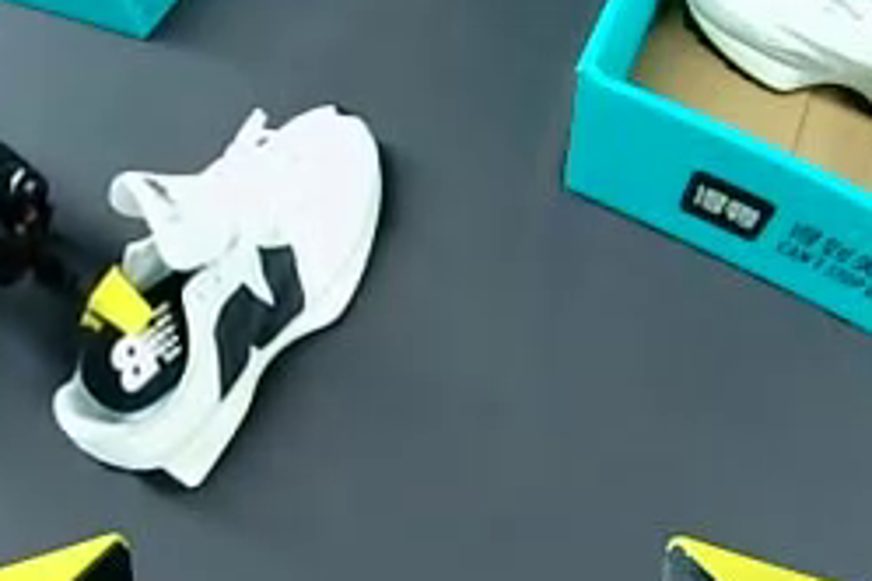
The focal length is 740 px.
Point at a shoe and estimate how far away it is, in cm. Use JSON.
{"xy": [222, 267], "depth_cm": 43.8}
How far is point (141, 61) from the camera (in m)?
0.622
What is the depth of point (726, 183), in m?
0.405
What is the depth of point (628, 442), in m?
0.455
